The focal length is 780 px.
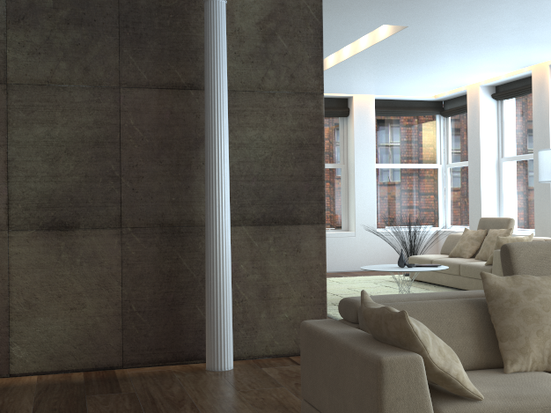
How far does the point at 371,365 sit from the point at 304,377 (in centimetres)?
89

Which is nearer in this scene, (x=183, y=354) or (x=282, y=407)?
(x=282, y=407)

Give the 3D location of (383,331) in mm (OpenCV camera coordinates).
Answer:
(421, 488, 3041)

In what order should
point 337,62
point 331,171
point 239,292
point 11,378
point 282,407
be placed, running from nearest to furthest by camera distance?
point 282,407, point 11,378, point 239,292, point 337,62, point 331,171

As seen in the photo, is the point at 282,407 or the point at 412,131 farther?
the point at 412,131

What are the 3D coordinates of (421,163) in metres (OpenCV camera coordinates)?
(2.63, -0.78, 14.01)

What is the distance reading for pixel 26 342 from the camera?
214 inches

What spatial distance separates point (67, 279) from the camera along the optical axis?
5509 millimetres

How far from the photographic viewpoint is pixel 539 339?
3.45 metres

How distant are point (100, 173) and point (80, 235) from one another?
46cm

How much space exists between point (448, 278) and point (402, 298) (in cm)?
675

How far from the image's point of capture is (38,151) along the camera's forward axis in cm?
546

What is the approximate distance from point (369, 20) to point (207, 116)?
2986 millimetres

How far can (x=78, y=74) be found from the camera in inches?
218

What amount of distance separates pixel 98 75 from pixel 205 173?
1.03 meters

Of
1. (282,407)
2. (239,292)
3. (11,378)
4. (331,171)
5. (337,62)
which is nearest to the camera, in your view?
(282,407)

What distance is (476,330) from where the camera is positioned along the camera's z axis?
11.7 feet

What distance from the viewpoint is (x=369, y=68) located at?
10.6m

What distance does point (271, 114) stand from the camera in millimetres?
5897

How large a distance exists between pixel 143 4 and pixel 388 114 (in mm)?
8580

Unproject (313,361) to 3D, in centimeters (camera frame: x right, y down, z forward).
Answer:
(18, 71, 357)

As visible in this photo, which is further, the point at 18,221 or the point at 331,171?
the point at 331,171

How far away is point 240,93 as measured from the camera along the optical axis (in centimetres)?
584
